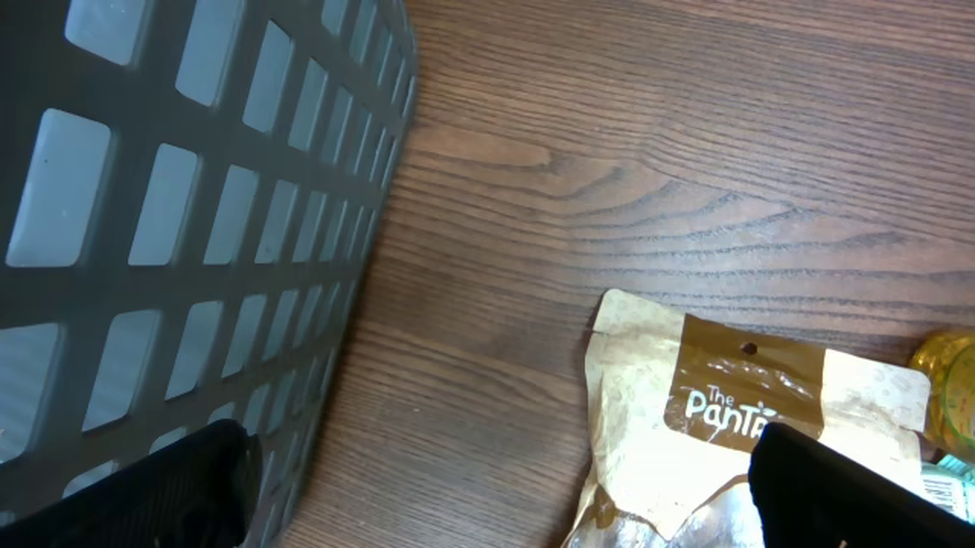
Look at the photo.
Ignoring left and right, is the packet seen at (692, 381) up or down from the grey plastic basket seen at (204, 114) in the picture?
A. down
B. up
A
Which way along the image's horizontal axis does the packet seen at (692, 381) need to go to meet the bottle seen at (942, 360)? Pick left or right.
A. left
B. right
B
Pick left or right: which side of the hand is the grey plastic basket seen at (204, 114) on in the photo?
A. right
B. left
B
